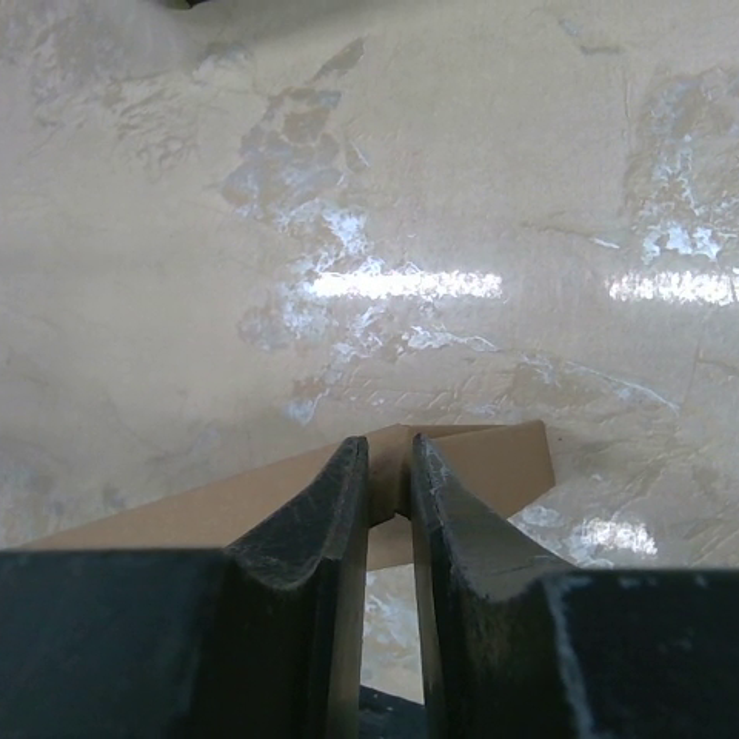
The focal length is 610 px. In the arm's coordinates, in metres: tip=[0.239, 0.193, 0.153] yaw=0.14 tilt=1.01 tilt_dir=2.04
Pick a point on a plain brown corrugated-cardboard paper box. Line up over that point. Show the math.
Plain brown corrugated-cardboard paper box: at (501, 462)
Spot straight below the gripper: (401, 450)
Gap right in the image: about 0.004 m
Gap up in the image: about -0.008 m
Image right, in the arm's axes = (cos(yaw), sin(yaw)) = (cos(0.14), sin(0.14)) = (0.990, 0.140)
Image up, in the arm's axes = (-sin(yaw), cos(yaw)) = (-0.140, 0.990)
Move = gap right * image right + gap up * image up = 0.004 * (0.990, 0.140) + (-0.008) * (-0.140, 0.990) = (0.005, -0.007) m
Goal = tip + move = (0.239, 0.193) + (0.005, -0.007) = (0.244, 0.186) m
Distance to move = sqrt(0.005^2 + (-0.007)^2) = 0.009 m
Lined up already (within 0.02 m)? 0.009 < 0.02, so yes
